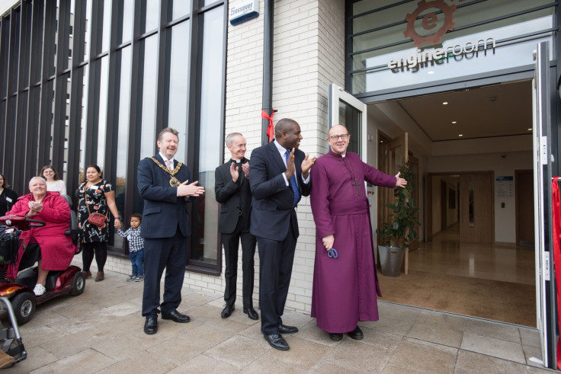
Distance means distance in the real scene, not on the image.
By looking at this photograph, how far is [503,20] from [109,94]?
18.5 feet

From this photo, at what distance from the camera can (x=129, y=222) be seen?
5.28 m

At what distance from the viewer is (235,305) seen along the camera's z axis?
3764mm

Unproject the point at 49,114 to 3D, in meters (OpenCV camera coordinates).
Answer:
(-4.86, -1.53, 7.37)

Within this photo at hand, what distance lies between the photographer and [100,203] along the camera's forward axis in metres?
4.77

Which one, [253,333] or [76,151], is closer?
[253,333]

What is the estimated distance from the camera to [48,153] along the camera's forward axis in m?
7.25

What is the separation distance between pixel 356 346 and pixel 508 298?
8.56ft

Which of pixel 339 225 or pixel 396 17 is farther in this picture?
pixel 396 17

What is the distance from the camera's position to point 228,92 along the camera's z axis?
4.20m

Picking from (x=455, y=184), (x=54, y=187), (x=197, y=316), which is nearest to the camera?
(x=197, y=316)

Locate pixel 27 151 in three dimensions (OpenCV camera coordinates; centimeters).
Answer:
(-565, -78, 781)

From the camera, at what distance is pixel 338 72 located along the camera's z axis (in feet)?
13.1

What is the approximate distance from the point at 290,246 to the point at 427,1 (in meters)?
2.99

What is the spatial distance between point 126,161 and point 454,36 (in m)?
4.73

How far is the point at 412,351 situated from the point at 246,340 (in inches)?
51.2

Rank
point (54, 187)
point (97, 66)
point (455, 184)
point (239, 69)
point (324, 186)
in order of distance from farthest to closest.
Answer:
1. point (455, 184)
2. point (97, 66)
3. point (54, 187)
4. point (239, 69)
5. point (324, 186)

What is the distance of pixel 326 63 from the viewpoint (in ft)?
12.2

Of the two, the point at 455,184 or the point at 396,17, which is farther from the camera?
the point at 455,184

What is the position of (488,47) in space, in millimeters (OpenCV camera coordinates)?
(1961, -1317, 3301)

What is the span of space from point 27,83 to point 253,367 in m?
9.01

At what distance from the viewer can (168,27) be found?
5.24m

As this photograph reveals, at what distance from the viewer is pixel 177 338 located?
9.43 feet
